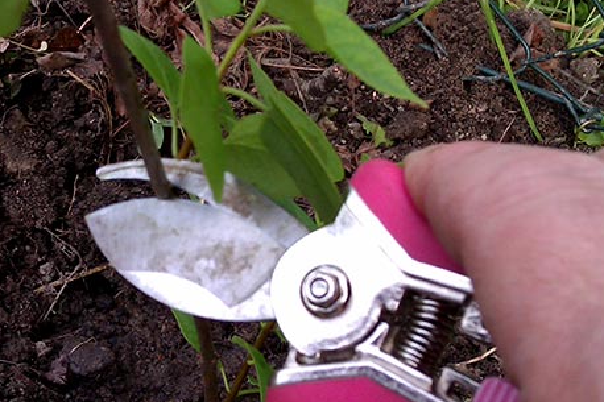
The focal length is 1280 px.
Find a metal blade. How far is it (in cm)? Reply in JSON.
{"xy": [230, 198], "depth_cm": 28.3}
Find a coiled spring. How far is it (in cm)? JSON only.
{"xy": [425, 334], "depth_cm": 28.7}
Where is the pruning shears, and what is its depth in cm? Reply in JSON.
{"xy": [332, 310], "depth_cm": 28.5}
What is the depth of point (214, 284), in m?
0.283
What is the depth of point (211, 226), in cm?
28.1
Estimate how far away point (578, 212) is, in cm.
24.8
